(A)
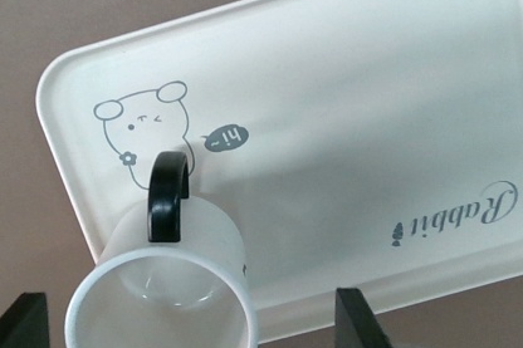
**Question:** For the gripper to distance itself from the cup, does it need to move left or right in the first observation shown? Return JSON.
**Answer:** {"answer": "right"}

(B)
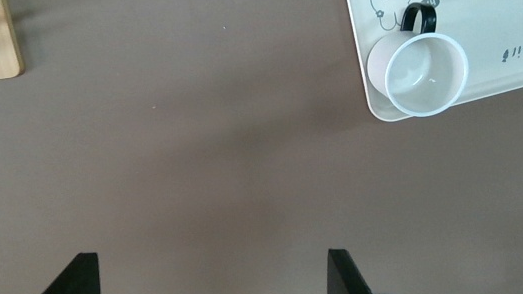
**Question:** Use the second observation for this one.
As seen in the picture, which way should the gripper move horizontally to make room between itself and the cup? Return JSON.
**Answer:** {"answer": "left"}

